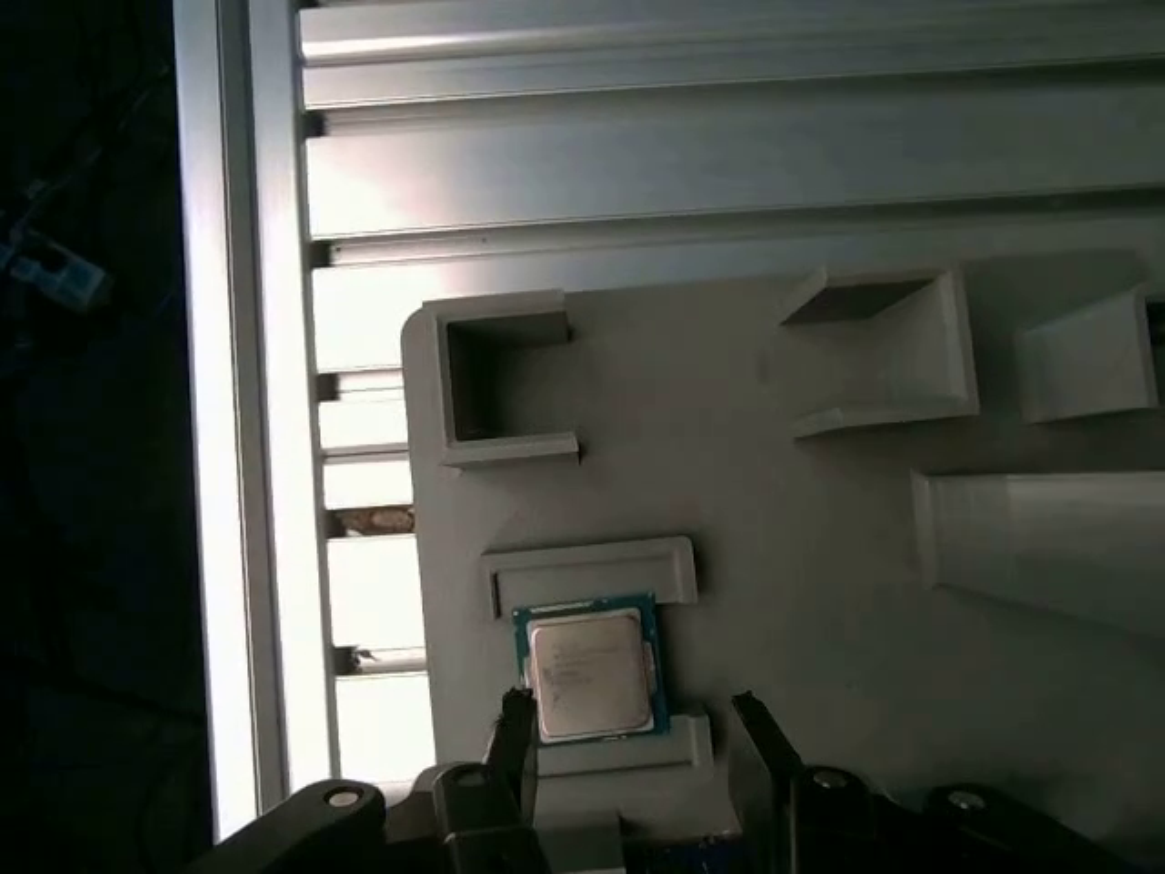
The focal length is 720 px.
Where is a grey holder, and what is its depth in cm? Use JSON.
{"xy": [916, 372], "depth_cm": 18.5}
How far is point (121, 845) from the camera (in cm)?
103.5
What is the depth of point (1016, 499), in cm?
16.0
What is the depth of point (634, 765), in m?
0.193
